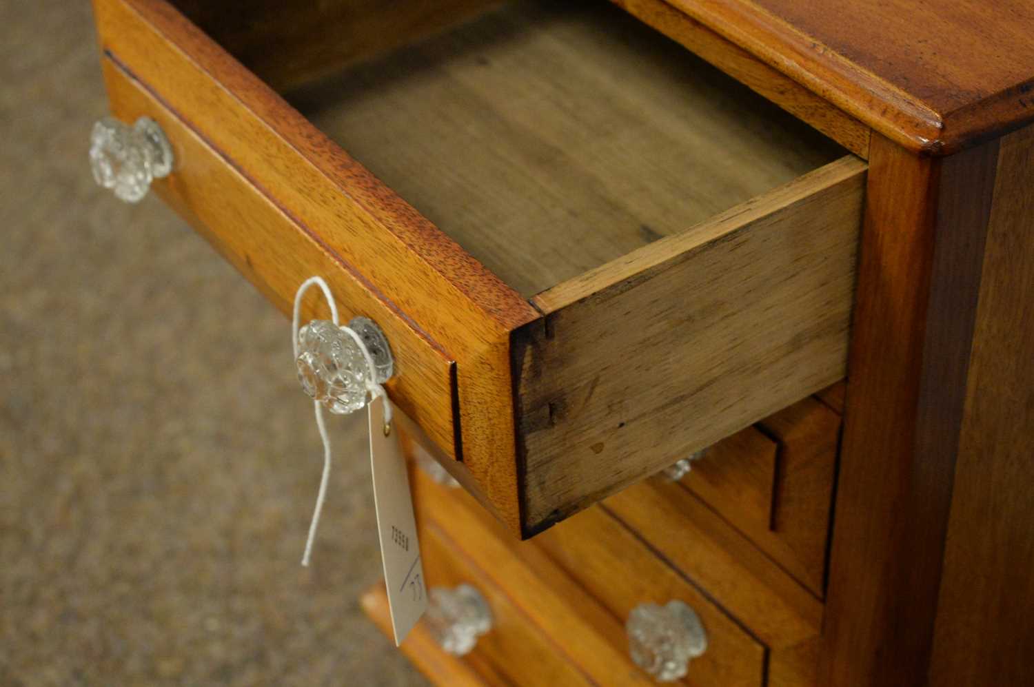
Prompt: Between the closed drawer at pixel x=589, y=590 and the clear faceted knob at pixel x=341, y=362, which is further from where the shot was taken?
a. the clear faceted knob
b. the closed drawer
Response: b

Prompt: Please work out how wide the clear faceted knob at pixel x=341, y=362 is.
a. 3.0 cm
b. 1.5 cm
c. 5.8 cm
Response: a

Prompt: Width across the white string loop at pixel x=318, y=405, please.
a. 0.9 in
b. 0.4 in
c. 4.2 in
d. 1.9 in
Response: a

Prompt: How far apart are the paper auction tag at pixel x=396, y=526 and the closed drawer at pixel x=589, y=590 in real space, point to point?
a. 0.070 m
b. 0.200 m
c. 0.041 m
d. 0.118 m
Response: b

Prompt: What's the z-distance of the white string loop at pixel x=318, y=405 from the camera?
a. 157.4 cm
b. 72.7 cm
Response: b

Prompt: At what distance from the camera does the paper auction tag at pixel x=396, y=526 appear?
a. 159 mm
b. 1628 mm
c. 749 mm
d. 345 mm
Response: c

